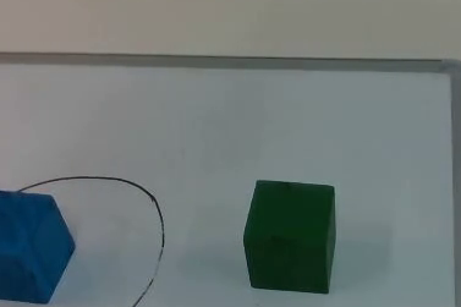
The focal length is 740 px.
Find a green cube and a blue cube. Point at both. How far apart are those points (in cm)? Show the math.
Green cube: pixel (289, 236), depth ≈ 43.2 cm
Blue cube: pixel (11, 246), depth ≈ 43.9 cm
Difference across the image ≈ 16.2 cm
Depth difference = 43.9 - 43.2 = 0.7 cm
Distance = √(difference across the image² + depth difference²) = √(16.2² + 0.7²) = 16.2 cm
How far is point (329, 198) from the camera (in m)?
0.451
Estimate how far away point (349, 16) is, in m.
0.676
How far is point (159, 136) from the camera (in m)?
0.576
